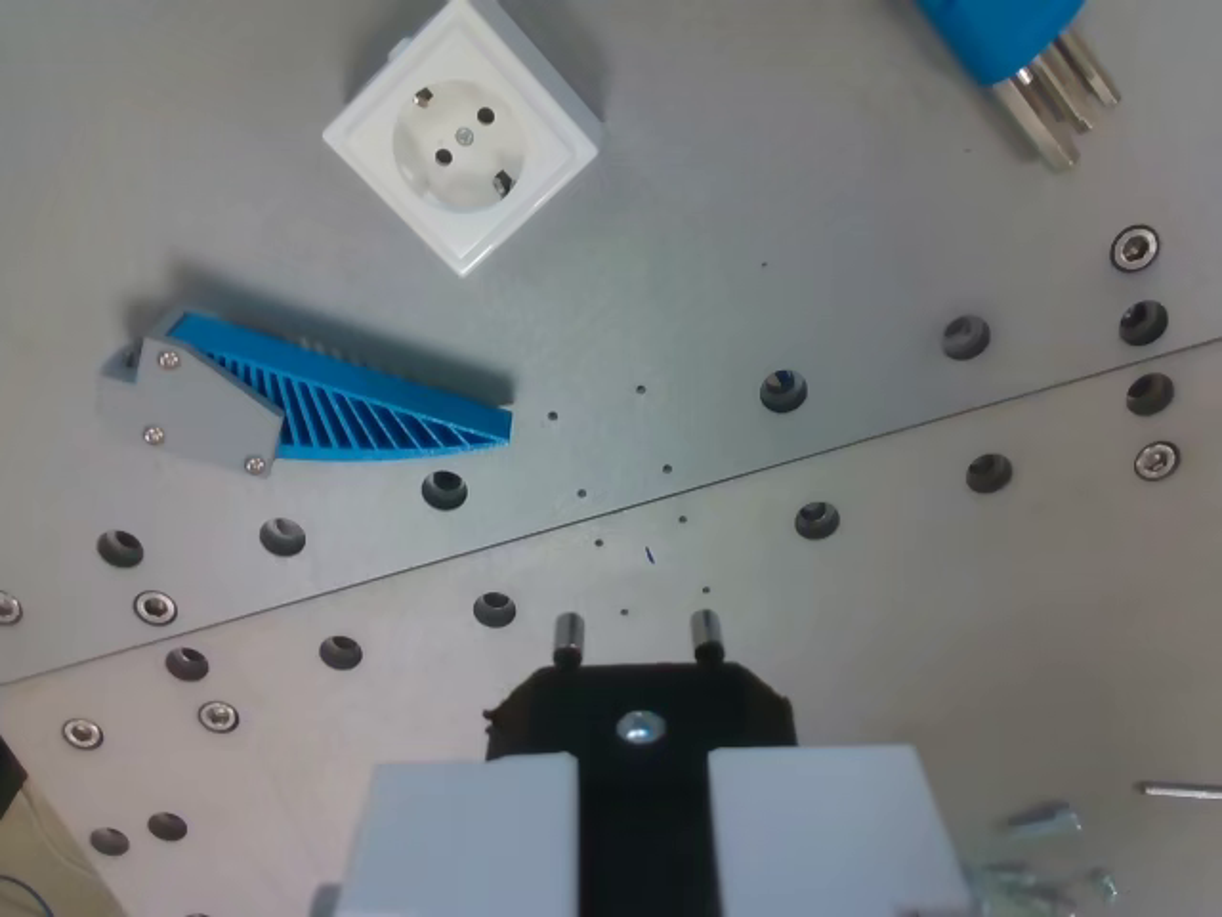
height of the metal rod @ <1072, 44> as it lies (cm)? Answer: I'd say 1.5 cm.
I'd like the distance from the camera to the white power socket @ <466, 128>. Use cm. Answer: Depth: 36.6 cm.
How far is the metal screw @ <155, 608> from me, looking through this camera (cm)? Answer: Maybe 48.3 cm.
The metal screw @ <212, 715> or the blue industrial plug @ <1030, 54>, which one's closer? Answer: Going with the blue industrial plug.
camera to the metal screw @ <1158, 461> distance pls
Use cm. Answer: Its depth is about 47.0 cm.
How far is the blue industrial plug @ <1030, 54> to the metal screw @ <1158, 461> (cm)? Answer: Roughly 18.4 cm in a straight line.
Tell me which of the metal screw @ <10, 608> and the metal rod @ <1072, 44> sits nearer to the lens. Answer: Should be the metal rod.
